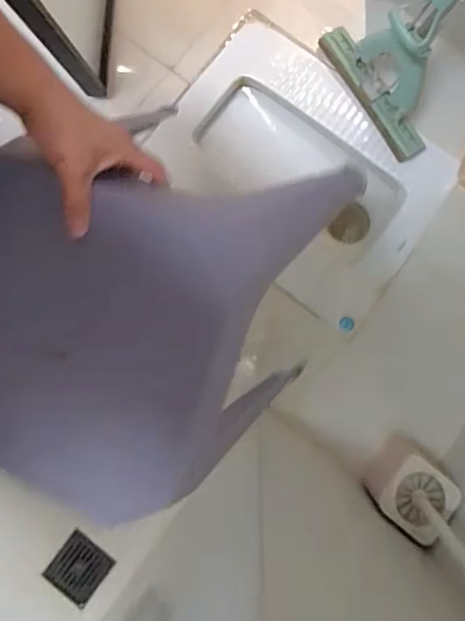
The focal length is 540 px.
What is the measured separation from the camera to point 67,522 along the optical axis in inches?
47.09

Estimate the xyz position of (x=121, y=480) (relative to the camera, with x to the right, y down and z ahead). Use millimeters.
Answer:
(-95, 137, 540)

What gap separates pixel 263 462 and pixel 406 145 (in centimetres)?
73.2

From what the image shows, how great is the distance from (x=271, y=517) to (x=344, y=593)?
0.185 m

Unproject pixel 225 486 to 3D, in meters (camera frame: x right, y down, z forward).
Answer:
(-0.002, 0.331, 1.227)

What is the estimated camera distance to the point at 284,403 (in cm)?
112.8

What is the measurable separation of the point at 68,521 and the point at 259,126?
88.5 centimetres

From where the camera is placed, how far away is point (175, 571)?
3.869 ft

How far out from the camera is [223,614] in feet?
3.720

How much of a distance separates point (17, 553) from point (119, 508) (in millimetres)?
778

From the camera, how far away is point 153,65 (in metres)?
1.097

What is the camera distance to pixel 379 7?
3.442 ft

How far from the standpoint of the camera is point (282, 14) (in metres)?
1.071

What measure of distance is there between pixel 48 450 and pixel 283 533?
750mm

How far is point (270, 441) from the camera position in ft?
4.053

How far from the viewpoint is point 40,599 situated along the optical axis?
118.3 cm

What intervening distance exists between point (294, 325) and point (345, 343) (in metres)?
0.110

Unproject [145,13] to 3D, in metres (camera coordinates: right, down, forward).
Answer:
(-0.190, -0.670, 1.085)
